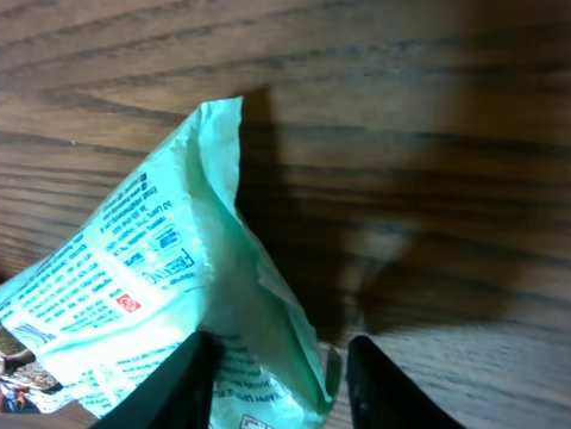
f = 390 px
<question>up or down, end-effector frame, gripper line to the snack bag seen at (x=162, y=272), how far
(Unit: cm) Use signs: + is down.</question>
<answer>-2.1</answer>
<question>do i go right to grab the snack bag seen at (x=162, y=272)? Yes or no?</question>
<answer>No.</answer>
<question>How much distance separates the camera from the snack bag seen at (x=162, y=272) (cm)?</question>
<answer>9.0</answer>
